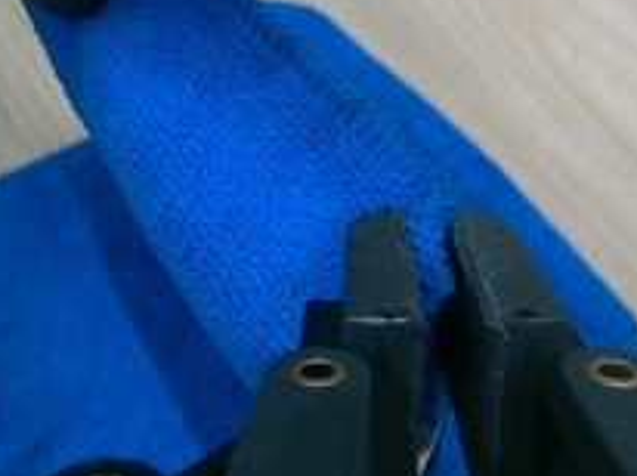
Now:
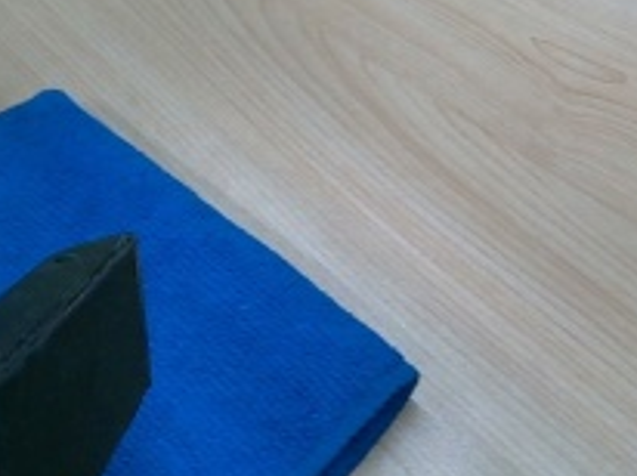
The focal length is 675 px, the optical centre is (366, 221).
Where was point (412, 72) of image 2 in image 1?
[623, 74]
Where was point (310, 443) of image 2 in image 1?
hidden
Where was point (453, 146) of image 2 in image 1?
out of view
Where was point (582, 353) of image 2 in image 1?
out of view
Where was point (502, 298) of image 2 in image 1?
out of view
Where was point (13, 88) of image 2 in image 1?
hidden
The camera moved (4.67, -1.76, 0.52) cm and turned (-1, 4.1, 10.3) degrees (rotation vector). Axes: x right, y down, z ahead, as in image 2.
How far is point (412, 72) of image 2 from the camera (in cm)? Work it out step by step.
Same point in image 1: (623, 74)
Lens distortion: small
With the camera's turn undone = (623, 74) rotated by (1, -4.1, -10.3) degrees = (540, 27)
Parallax in x = 540 - 412 = 128 px
Pixels from centre = 540 - 366 = 174 px
Depth = (focal length * move right - pixels from centre * move ahead) / parallax = (675 * 4.67 - 174 * 0.52) / 128 = (3152.25 - 90.48) / 128 = 3061.77 / 128 = 23.9 cm
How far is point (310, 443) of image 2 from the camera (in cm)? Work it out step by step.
Same point in image 1: hidden, so can't triangulate
Depth ~ 14.5 cm
